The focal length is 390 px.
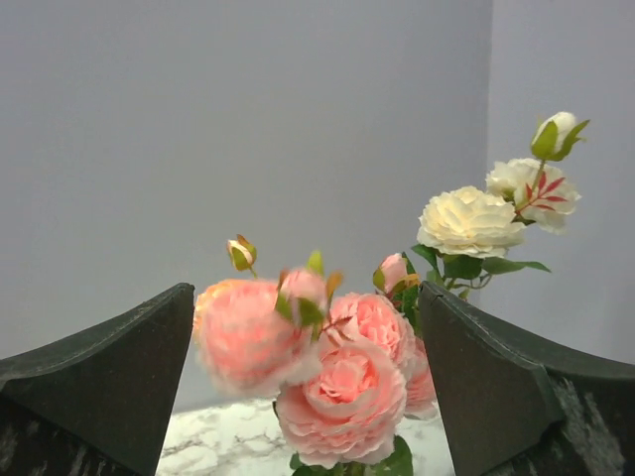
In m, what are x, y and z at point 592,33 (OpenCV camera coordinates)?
(0.289, -0.219, 0.408)

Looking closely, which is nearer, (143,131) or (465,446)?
(465,446)

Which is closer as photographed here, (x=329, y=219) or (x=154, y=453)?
(x=154, y=453)

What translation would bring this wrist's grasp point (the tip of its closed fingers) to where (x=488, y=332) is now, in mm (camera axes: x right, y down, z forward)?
(46, 2, -57)

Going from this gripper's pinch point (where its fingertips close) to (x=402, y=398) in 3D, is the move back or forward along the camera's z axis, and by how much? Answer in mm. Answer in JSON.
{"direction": "forward", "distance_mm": 108}

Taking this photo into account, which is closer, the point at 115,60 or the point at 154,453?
the point at 154,453

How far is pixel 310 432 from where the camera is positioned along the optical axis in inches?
9.26

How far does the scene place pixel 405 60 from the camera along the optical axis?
56.9cm

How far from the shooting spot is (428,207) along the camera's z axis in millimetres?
295

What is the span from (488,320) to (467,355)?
1.1cm

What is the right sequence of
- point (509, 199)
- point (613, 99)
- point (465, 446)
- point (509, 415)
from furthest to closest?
point (613, 99)
point (509, 199)
point (465, 446)
point (509, 415)

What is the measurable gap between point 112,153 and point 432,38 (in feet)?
1.62

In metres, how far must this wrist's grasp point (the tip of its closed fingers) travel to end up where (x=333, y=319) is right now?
0.12

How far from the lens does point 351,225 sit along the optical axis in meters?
0.67

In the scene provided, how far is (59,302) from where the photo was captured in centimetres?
63.9

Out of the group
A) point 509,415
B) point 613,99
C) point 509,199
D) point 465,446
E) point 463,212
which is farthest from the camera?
point 613,99

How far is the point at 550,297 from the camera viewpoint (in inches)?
21.44

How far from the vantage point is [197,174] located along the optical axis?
0.59 meters

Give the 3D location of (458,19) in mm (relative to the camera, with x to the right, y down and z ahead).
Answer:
(200, -319, 556)

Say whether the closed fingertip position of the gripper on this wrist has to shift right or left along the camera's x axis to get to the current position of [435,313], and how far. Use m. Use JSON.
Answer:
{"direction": "right", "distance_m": 0.043}

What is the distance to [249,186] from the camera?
61.0 centimetres

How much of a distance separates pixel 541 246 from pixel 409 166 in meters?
0.23

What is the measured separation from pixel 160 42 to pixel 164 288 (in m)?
0.38

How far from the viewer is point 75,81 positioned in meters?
0.52

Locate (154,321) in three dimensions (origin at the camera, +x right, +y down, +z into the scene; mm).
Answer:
(-48, 24, 113)

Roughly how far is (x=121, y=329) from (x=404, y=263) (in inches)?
8.61

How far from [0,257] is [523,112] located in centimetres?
80.2
